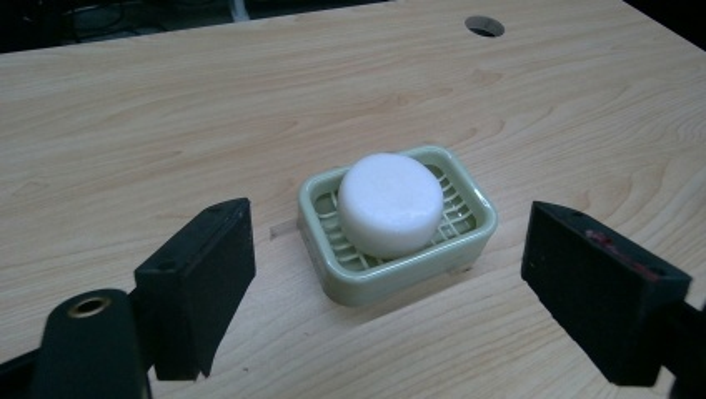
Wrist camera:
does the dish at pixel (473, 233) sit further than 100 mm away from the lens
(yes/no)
Yes.
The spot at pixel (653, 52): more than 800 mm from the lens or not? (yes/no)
No.
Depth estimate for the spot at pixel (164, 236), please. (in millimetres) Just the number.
244
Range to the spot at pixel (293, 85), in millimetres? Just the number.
344
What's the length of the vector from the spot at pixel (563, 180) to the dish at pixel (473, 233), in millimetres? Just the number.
132
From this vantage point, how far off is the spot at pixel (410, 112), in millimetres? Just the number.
337
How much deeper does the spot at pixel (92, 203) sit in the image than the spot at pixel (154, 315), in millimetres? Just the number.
188
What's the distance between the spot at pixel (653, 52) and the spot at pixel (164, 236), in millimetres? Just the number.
574
